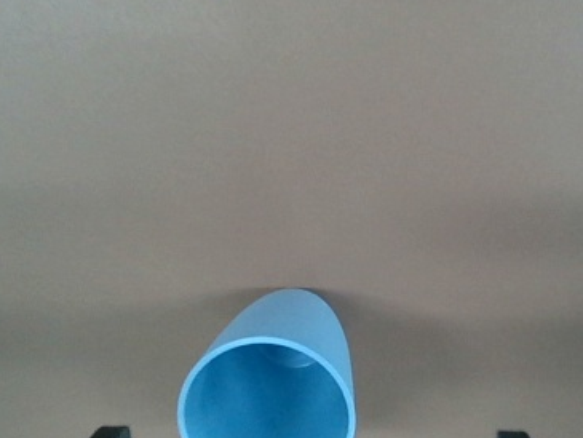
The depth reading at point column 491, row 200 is 343 millimetres.
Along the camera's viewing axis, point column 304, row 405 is 340 millimetres out.
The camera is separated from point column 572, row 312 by 352 millimetres.
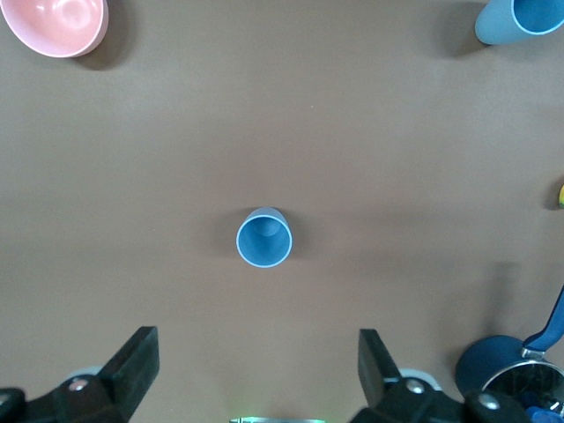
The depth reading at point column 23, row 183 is 564 millimetres.
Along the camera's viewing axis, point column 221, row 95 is 533 millimetres out.
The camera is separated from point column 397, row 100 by 537 millimetres.
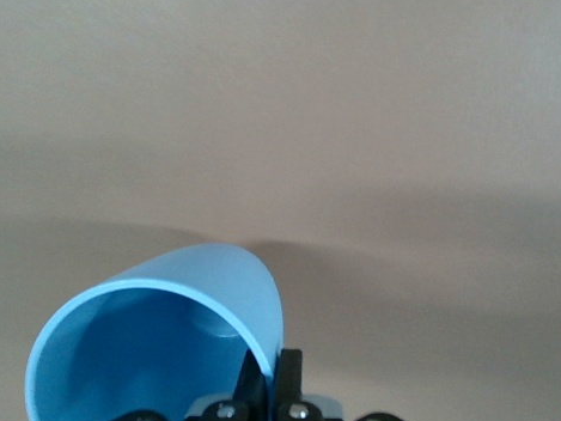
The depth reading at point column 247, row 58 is 243 millimetres.
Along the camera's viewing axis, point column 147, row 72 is 250 millimetres out.
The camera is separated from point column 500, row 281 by 260 millimetres.
